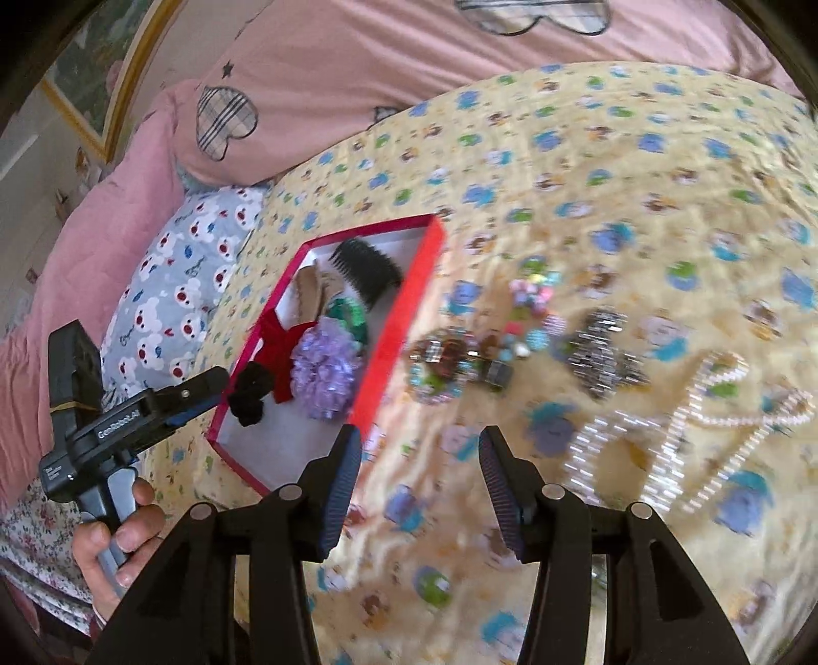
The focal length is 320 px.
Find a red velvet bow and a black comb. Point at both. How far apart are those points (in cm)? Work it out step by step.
Red velvet bow: at (279, 342), depth ≈ 32.2 cm
Black comb: at (364, 266), depth ≈ 32.5 cm
Difference in the image plane ≈ 12.4 cm
Depth difference = 32.5 - 32.2 = 0.3 cm
Straight-line distance = √(difference in the image plane² + depth difference²) = √(12.4² + 0.3²) = 12.4 cm
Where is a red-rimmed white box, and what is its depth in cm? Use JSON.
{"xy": [268, 453], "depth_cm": 27.4}
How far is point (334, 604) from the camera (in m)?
0.17
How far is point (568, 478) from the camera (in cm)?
12.9
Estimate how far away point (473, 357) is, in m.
0.22
